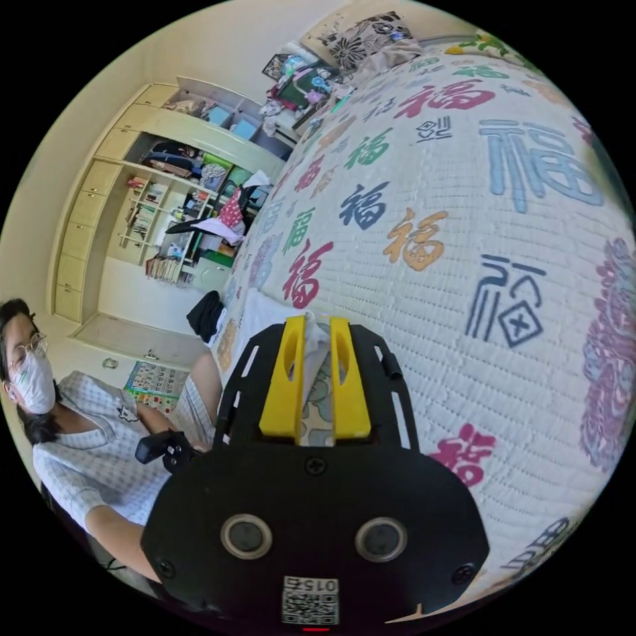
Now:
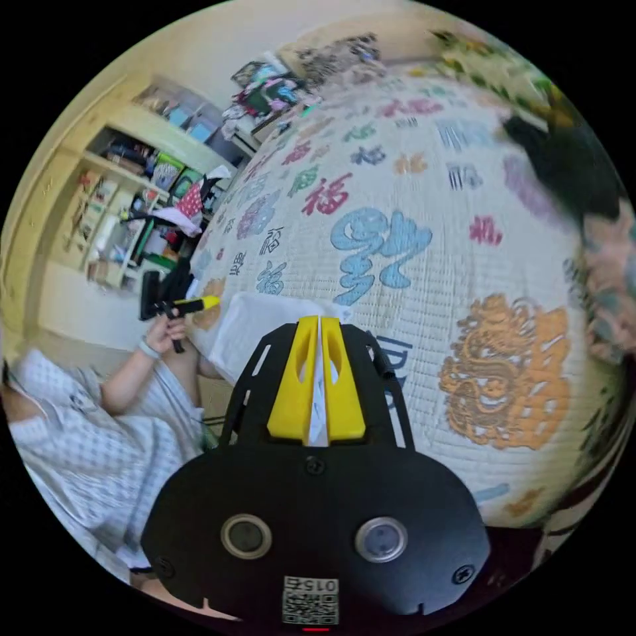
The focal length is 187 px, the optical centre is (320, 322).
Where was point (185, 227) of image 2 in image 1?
[226, 237]
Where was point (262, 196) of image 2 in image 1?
[269, 236]
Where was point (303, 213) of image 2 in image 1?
[282, 293]
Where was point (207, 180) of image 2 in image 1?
[243, 189]
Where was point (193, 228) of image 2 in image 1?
[235, 238]
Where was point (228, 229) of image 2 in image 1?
[246, 266]
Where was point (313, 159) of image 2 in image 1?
[312, 192]
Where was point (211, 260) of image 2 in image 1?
[234, 295]
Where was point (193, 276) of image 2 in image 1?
[222, 305]
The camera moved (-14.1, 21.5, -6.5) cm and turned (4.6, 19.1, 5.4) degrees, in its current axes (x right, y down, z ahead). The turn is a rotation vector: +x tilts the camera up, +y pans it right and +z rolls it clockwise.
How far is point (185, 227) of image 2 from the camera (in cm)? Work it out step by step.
In image 1: (226, 237)
Lens distortion: too large to triangulate
Depth: about 98.2 cm
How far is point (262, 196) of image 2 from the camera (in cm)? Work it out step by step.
In image 1: (269, 236)
Lens distortion: too large to triangulate
Depth: about 50.9 cm
